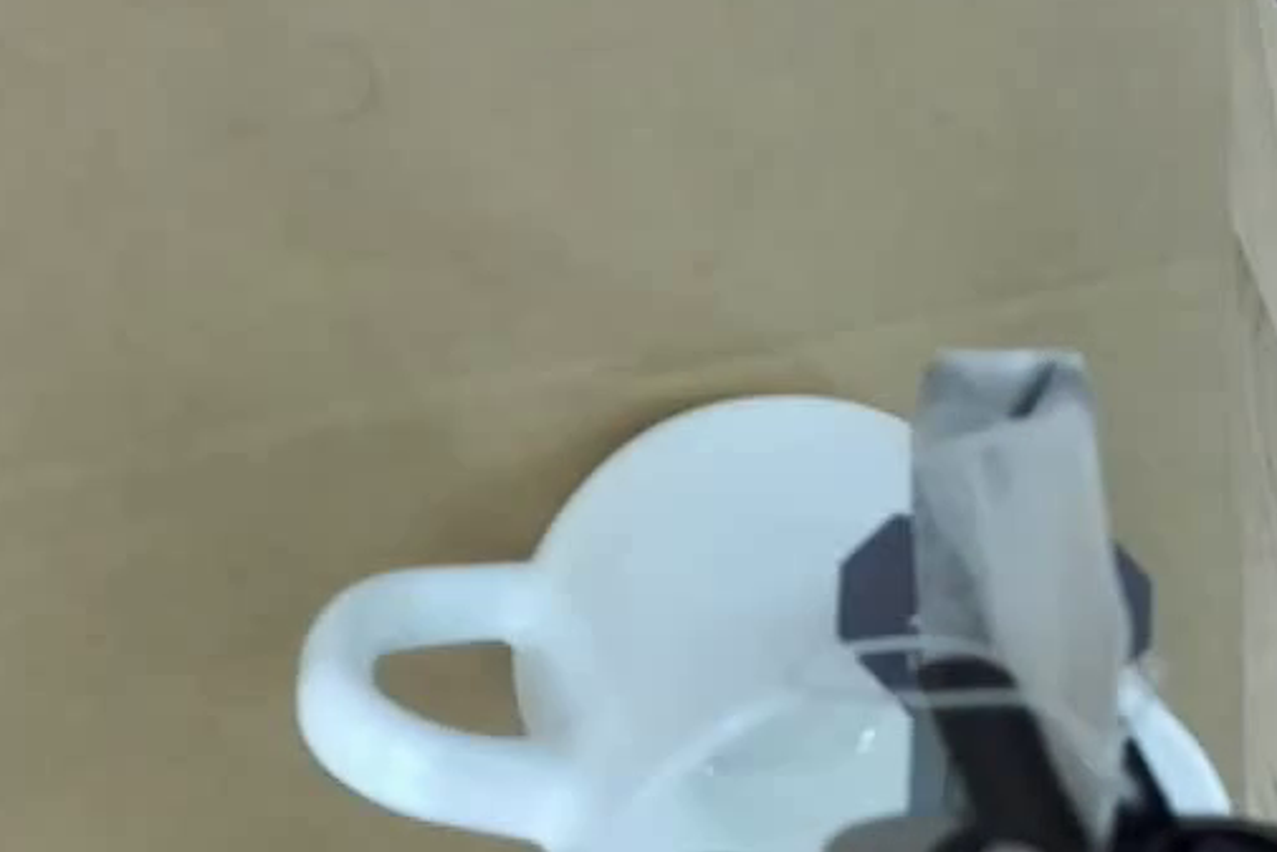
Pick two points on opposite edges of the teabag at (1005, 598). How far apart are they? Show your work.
True span ~ 1.7 cm
Endpoints: (920, 603), (1122, 592)
Span in the image = sqrt((1122 - 920)**2 + (603 - 592)**2) = 202 px
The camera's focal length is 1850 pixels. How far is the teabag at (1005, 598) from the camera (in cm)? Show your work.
Depth = focal length * true span / span in the image = 1850 * 1.7 / 202 = 15.6 cm
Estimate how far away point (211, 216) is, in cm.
25.0
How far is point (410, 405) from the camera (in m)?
0.267
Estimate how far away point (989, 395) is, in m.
0.165
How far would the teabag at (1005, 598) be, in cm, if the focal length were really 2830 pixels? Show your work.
Depth = focal length * true span / span in the image = 2830 * 1.7 / 202 = 23.8 cm
